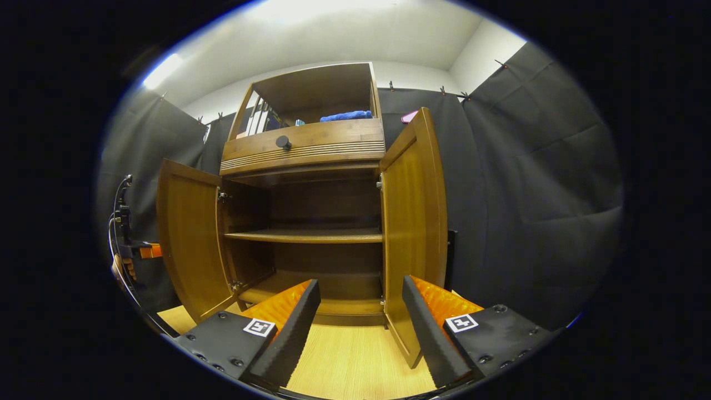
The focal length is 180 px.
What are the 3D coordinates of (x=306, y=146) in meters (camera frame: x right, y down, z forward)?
(-0.149, -0.194, 0.495)

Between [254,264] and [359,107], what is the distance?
1084mm

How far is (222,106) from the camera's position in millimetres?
1021

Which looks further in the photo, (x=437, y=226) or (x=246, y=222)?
(x=246, y=222)

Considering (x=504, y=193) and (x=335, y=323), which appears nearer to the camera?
(x=335, y=323)

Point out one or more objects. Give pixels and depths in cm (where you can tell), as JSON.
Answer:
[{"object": "light wooden tabletop", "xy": [355, 366]}, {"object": "blue cloth", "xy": [345, 116], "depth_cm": 53.5}, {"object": "round black knob", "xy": [283, 142], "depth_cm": 45.7}, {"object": "wooden shoe cabinet", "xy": [304, 149], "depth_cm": 49.3}]

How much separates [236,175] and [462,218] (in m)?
1.094

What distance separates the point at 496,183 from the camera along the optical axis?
0.780 metres

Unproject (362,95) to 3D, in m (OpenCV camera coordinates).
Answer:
(0.035, -0.681, 0.818)

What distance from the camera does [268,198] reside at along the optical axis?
2.729ft

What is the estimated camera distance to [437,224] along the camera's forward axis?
0.602ft

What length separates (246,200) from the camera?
649 millimetres

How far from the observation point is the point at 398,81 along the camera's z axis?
3.502 feet

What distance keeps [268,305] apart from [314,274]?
2.664ft

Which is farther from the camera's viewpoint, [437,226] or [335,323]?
[335,323]

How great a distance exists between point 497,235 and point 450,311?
98.5 cm

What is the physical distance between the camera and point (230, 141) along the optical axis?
1.656ft

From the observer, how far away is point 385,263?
45.2 centimetres
